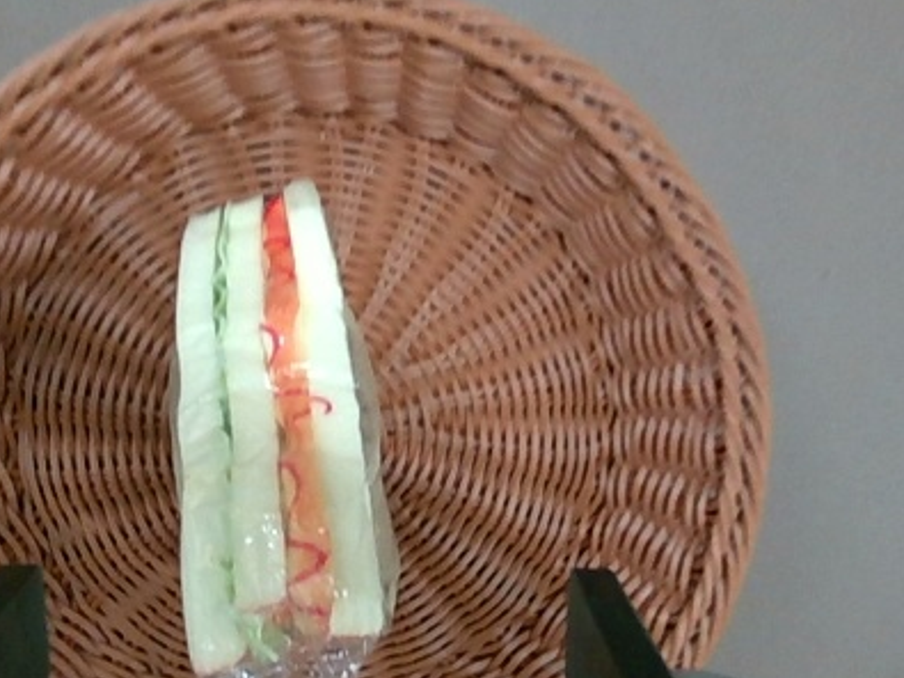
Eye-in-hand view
**Question:** left or right: which way does the sandwich at (x=278, y=436) go to reach the basket at (x=557, y=312)?
a. right b. left
**Answer:** a

**Question:** With respect to the basket at (x=557, y=312), where is the sandwich at (x=278, y=436) in depth from the camera: farther or closer?
a. closer b. farther
**Answer:** a

**Question:** As seen in the frame, should the basket at (x=557, y=312) be carried up or down to reach the sandwich at (x=278, y=436)?
a. down b. up
**Answer:** a

